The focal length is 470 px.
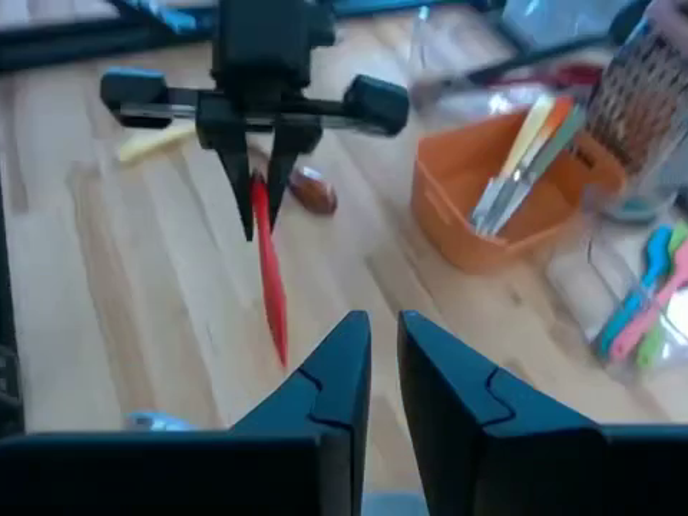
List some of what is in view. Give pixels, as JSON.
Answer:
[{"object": "thin red utensil", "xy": [273, 273]}]

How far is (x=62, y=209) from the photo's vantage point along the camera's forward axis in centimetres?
48.1

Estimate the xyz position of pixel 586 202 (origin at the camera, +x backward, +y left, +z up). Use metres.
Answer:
(-0.487, -0.255, 0.058)

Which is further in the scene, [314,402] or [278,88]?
[278,88]

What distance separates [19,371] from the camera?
15.02 inches

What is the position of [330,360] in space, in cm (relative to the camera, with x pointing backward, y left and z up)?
(-7.8, 0.2, -1.7)

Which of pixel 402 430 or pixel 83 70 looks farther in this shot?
pixel 83 70

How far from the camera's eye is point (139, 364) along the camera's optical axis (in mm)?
401

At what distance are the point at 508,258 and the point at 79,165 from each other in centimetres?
47.0

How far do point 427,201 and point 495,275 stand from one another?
0.109 meters

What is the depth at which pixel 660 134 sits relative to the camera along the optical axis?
1.508 feet

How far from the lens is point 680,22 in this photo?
0.413 m

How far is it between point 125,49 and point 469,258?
0.528 metres

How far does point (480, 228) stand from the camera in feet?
1.602

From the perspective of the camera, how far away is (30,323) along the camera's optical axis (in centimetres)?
41.1

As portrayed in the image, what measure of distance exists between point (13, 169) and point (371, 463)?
47.7 cm

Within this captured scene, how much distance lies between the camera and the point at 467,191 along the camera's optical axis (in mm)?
543

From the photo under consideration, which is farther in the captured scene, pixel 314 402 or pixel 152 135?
pixel 152 135
